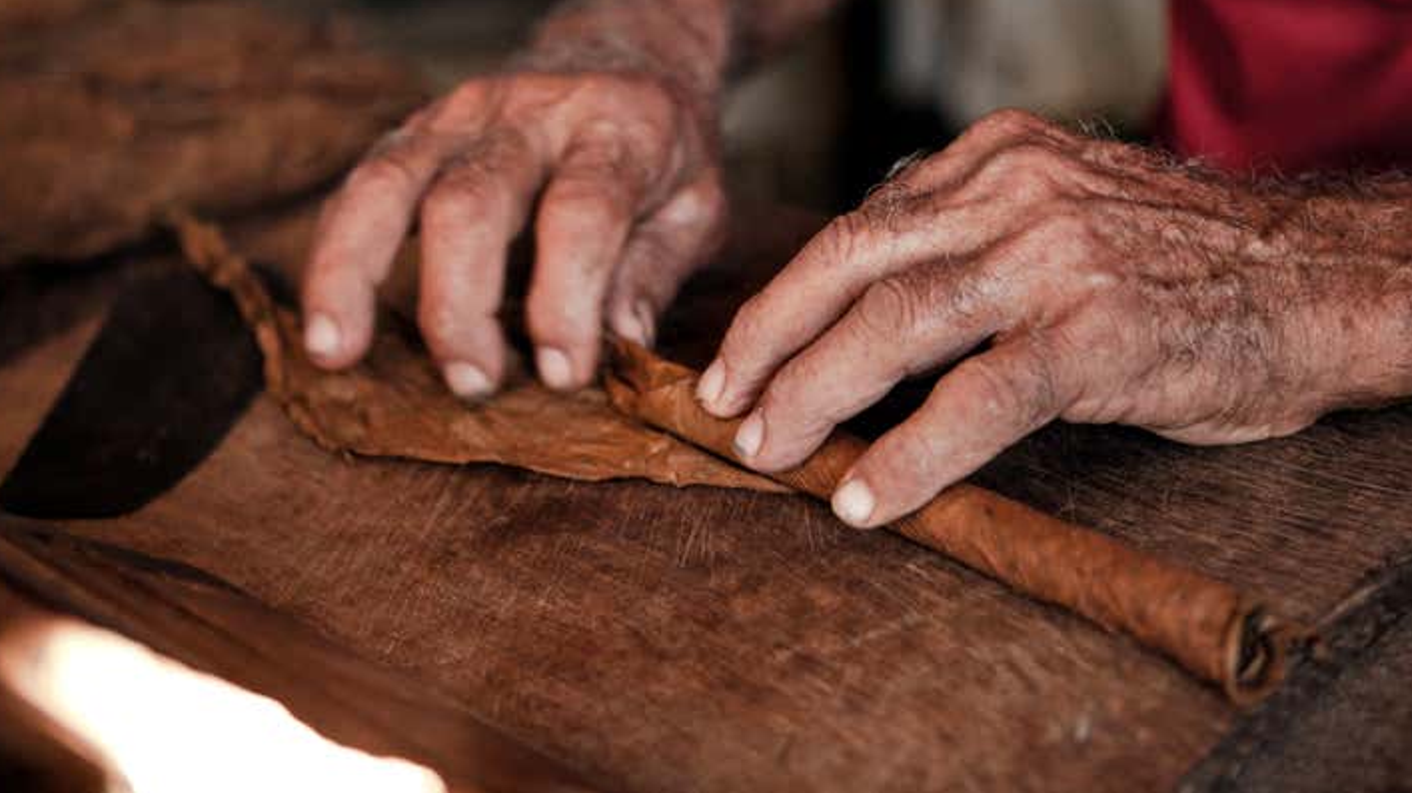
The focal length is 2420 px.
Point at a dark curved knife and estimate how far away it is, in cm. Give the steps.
Pixel: (140, 402)
Edges: (38, 516), (230, 302)
Apparent size = √((230 - 38)² + (516 - 302)²) = 288 px
Actual size ≈ 8.3 cm
Depth = focal length × actual size / apparent size = 2420 × 8.3 / 288 = 69.7 cm
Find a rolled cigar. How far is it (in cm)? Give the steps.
Pixel: (1013, 544)
Edges: (612, 376), (1289, 658)
Apparent size = √((1289 - 612)² + (658 - 376)²) = 733 px
Actual size ≈ 17.2 cm
Depth = focal length × actual size / apparent size = 2420 × 17.2 / 733 = 56.8 cm
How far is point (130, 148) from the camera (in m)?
0.829
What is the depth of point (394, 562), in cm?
61.7
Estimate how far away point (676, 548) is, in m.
0.610
